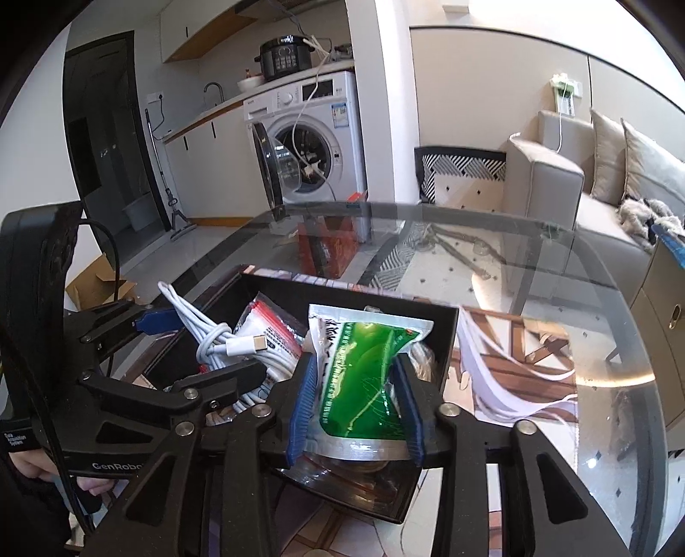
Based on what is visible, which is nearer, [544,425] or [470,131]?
[544,425]

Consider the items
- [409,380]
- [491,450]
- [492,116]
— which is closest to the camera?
[491,450]

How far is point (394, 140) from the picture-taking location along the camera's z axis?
37.73 inches

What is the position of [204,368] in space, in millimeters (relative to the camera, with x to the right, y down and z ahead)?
(-93, 44, 139)

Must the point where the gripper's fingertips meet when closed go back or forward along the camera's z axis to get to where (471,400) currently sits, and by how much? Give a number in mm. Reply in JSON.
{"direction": "forward", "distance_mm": 43}

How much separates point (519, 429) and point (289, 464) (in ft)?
0.238

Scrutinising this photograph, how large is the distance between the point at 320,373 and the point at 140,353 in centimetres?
29.3

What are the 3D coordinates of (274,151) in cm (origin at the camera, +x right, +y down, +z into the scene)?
(-30.1, -53.8, 83.7)

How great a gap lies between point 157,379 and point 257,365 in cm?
8.7

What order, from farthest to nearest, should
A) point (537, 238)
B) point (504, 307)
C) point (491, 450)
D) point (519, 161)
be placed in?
point (519, 161)
point (537, 238)
point (504, 307)
point (491, 450)

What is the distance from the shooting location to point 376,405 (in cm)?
10.2

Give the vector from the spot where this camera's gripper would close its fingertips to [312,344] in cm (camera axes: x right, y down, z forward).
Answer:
(-2.3, -1.2, 0.2)

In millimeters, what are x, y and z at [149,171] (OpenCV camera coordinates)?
(-1731, -1053, 1505)

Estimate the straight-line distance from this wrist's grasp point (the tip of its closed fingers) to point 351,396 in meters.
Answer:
0.024

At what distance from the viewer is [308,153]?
3.509ft

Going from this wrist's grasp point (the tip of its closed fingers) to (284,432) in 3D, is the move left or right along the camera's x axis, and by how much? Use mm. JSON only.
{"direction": "left", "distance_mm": 22}

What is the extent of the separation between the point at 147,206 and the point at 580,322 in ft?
11.925

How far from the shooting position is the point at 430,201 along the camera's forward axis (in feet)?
4.980

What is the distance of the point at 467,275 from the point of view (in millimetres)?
342

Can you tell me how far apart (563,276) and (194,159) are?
2.160m

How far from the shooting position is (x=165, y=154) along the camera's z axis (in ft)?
5.080

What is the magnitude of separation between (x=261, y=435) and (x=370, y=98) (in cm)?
114.0

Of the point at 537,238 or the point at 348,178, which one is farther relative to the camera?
the point at 348,178

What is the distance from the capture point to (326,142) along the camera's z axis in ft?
3.291

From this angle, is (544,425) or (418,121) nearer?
(544,425)

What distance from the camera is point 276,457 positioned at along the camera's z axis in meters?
0.063

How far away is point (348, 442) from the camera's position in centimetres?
9.4
